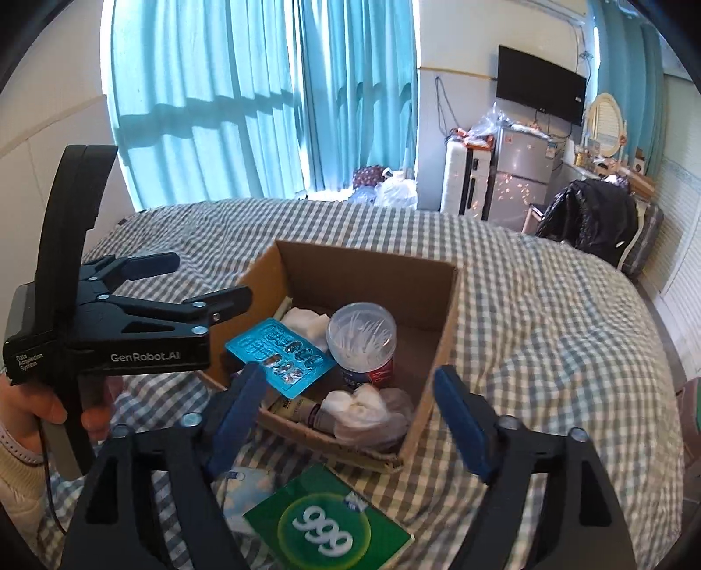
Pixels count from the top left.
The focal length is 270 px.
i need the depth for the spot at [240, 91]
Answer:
1105 mm.
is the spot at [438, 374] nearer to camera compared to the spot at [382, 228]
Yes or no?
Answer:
Yes.
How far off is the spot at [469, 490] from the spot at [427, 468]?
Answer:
49 mm.
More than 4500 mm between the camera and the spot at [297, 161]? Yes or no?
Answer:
No.
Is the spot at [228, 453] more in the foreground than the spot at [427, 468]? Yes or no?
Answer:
Yes.
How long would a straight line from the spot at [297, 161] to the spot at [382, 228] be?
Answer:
1897 mm.
